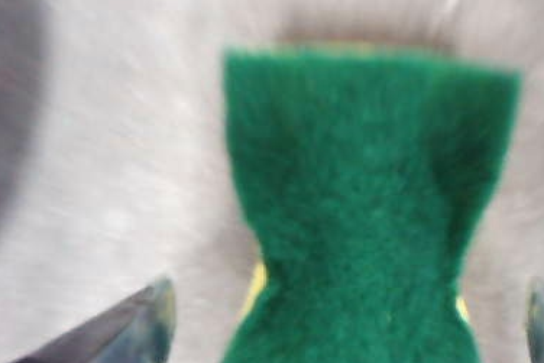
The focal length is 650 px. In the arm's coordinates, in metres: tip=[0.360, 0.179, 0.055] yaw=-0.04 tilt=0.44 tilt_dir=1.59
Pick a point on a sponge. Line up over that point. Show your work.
Sponge: at (366, 161)
Spot straight below the gripper: (352, 288)
Gap right in the picture ≈ 0.003 m
Gap up in the picture ≈ 0.028 m
Picture right, in the arm's axes = (cos(yaw), sin(yaw)) = (cos(-0.04), sin(-0.04)) = (0.999, -0.040)
Picture up, in the arm's axes = (-sin(yaw), cos(yaw)) = (0.040, 0.999)
Move = gap right * picture right + gap up * picture up = 0.003 * (0.999, -0.040) + 0.028 * (0.040, 0.999) = (0.004, 0.028) m
Target = tip + move = (0.360, 0.179) + (0.004, 0.028) = (0.364, 0.207) m
Distance to move = sqrt(0.004^2 + 0.028^2) = 0.028 m
Already lined up (within 0.02 m)? 0.028 >= 0.02, so no
